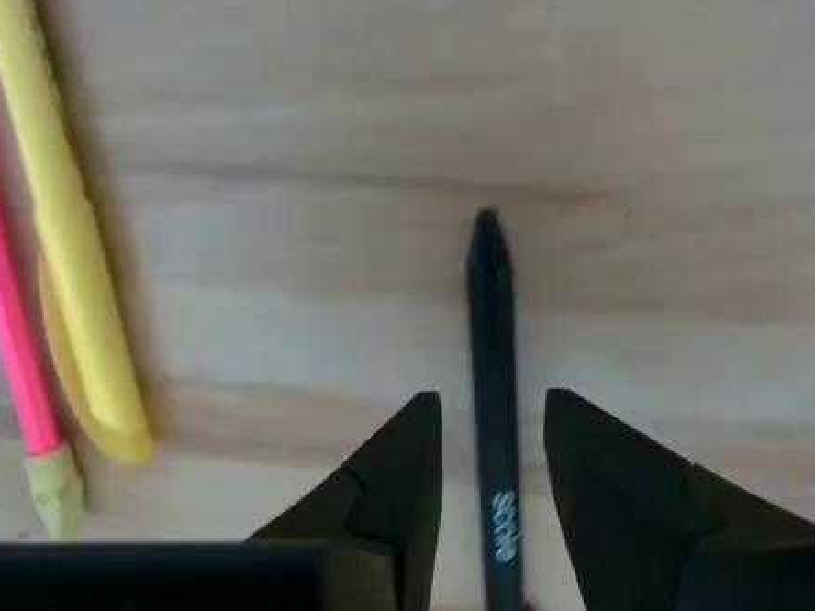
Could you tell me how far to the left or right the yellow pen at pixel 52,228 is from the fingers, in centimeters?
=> left: 10.1
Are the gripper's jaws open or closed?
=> The gripper's jaws are open.
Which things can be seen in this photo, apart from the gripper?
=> There is a black pen-like stick, a yellow pen-like item with a clip, and a pink stick with a pale yellow tip, all on a wooden surface.
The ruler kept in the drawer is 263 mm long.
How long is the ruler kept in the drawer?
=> The ruler kept in the drawer is 263 mm long.
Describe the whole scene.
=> A camera looks down past dark gripper jaws at a light wooden surface. A slim black pen-like stick with pale lettering lies between the jaws. On the left are a yellow pen-like item with a clip and a bright pink stick with a pale yellow tip.
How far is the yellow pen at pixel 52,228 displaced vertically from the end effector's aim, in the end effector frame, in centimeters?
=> up: 2.5
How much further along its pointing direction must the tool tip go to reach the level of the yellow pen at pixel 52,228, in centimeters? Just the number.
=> 4.1
